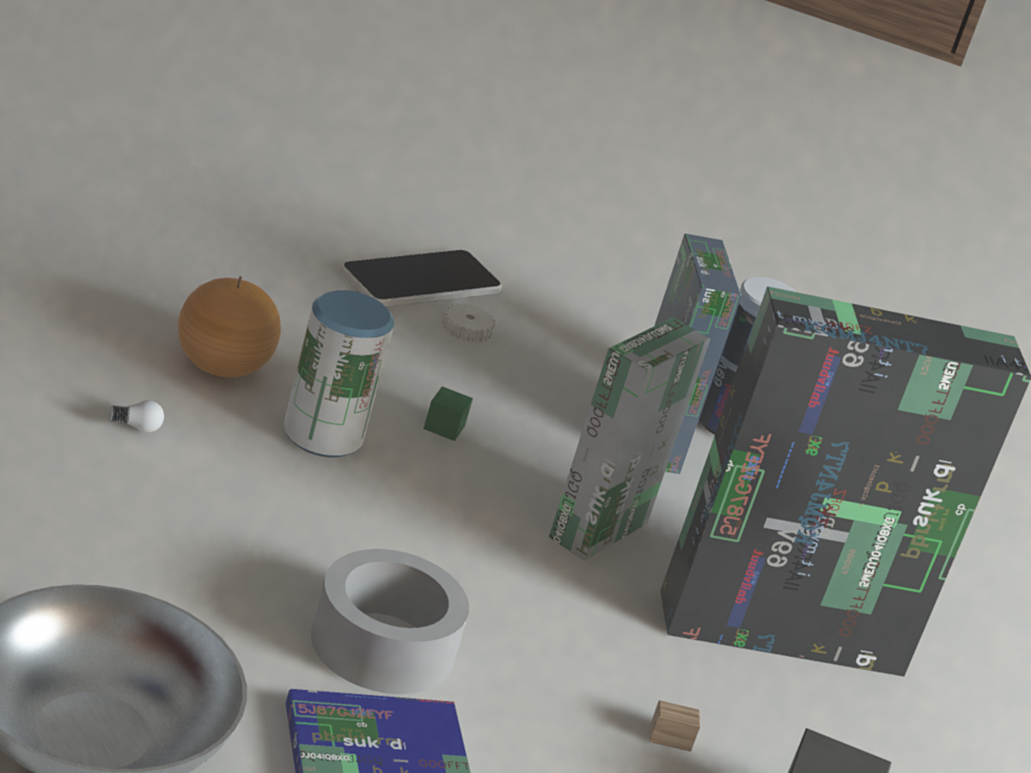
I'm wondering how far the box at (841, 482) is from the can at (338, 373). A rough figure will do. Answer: About 0.4 meters
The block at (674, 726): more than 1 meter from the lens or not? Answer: Yes
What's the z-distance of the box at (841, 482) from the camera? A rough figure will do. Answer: About 1.8 meters
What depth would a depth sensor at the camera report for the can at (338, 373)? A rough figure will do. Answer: About 1.9 meters
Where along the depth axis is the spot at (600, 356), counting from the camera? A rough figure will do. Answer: About 2.2 meters
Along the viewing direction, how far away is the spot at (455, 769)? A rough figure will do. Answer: About 1.6 meters
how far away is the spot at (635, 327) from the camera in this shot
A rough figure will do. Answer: About 2.3 meters
